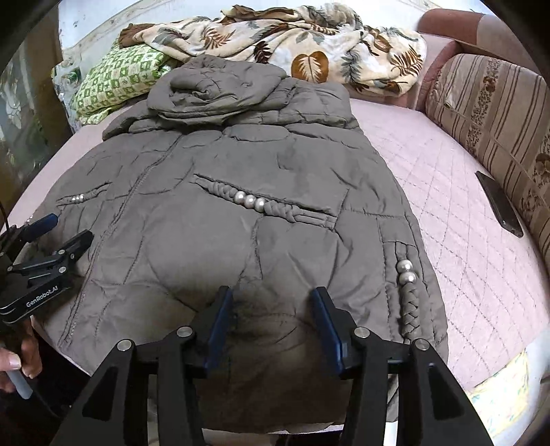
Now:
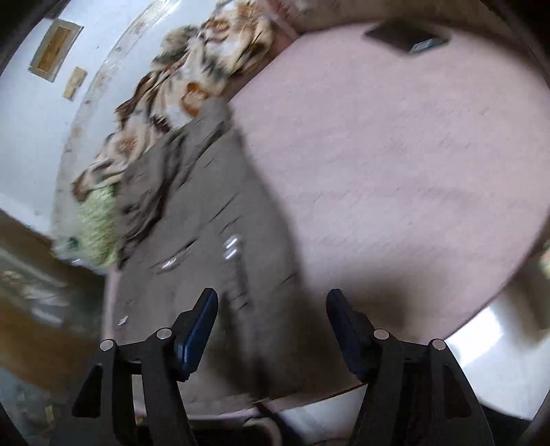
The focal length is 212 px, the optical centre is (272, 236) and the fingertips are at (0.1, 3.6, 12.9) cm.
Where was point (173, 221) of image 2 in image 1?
[257, 154]
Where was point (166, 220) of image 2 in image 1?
[233, 140]
